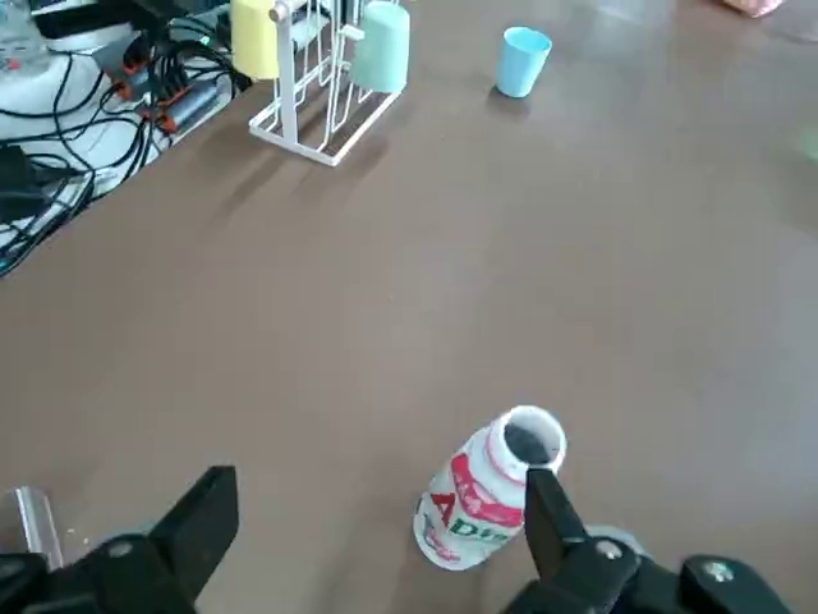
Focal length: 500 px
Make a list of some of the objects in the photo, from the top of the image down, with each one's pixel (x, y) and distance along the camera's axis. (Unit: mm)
- yellow cup: [253, 32], 564 mm
- light blue cup: [524, 53], 745 mm
- light blue cup: [380, 60], 602 mm
- white wire cup rack: [316, 111], 717 mm
- white plastic bottle: [474, 505], 280 mm

